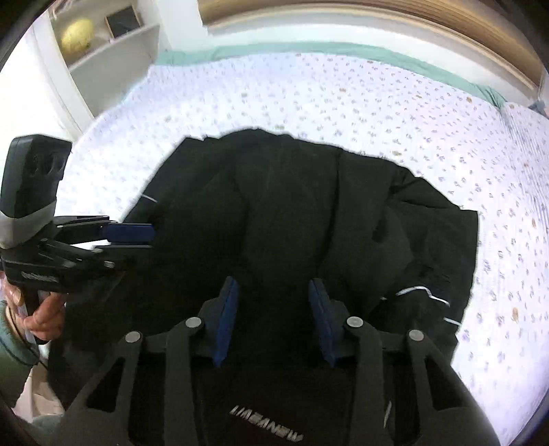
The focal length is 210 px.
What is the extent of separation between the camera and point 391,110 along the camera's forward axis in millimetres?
334

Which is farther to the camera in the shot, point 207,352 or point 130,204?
point 130,204

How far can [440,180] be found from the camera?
240mm

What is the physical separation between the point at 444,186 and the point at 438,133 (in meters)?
0.146

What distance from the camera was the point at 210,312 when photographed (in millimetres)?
84

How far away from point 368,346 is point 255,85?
574 mm

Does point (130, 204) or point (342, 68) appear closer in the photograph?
point (130, 204)

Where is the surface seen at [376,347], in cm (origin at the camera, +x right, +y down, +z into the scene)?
(3.6, 4.3, 6.1)

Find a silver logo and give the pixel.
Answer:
[264, 423]

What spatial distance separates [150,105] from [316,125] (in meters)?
0.633

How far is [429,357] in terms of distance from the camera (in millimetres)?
50

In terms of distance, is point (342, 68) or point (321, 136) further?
point (342, 68)

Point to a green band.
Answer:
(274, 47)

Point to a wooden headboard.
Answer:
(377, 10)

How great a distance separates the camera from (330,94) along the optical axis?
384mm

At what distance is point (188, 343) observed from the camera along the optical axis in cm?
6.3

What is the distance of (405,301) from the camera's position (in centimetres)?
16.0

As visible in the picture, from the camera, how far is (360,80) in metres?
0.401

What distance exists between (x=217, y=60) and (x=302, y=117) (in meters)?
0.609

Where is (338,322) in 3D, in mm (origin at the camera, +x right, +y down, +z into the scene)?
(26, 40, 80)
